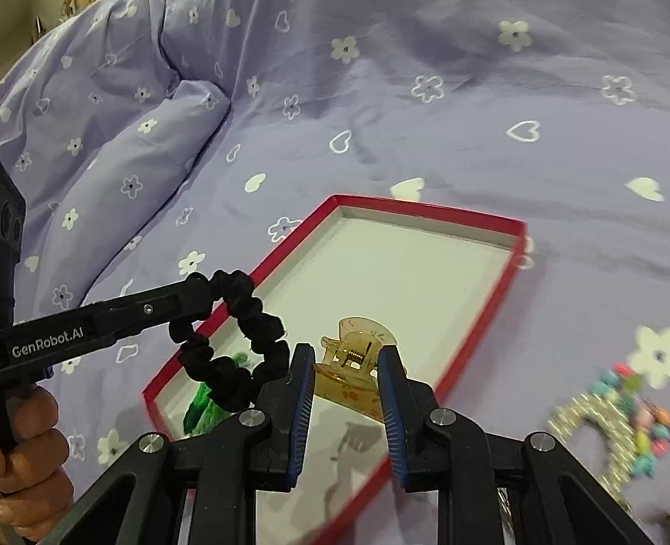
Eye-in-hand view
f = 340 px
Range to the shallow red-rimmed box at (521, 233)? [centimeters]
21.3

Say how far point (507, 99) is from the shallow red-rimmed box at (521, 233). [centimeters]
21.6

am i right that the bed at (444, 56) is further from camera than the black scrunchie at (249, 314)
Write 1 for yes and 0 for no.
1

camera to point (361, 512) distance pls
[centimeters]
15.0

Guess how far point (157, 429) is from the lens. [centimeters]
22.7

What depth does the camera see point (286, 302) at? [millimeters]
310

